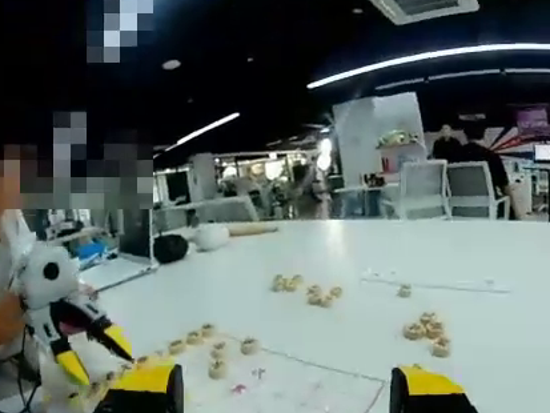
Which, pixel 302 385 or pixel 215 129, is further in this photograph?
pixel 215 129

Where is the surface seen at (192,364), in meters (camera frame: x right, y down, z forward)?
(-0.113, 0.206, 0.319)

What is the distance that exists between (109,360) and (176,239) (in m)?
0.645

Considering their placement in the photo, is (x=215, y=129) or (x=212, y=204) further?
(x=215, y=129)

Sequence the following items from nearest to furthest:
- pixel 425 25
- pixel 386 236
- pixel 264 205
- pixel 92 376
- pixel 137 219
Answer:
pixel 92 376, pixel 386 236, pixel 137 219, pixel 425 25, pixel 264 205

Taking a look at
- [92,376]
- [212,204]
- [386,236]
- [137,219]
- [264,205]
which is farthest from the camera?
[264,205]

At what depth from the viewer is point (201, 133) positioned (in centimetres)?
537.0

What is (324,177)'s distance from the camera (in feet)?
17.172

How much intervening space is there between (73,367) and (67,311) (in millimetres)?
93

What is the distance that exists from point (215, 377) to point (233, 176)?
5.150 metres

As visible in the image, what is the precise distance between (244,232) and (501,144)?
522.6 cm

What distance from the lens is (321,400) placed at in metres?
0.228

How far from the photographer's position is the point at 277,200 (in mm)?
5213

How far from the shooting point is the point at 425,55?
3232mm

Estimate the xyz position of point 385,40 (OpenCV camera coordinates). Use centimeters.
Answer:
(137.6, -219.0, 297.8)

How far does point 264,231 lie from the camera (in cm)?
122.5

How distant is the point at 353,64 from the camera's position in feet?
12.291

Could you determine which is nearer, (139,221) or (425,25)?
(139,221)

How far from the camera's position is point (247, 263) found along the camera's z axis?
0.781 metres

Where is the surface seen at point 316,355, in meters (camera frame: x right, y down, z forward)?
(0.050, 0.182, 0.310)

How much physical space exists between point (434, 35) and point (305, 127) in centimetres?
317.0

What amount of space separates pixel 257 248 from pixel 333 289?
49.9 centimetres

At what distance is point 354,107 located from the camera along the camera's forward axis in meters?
5.036
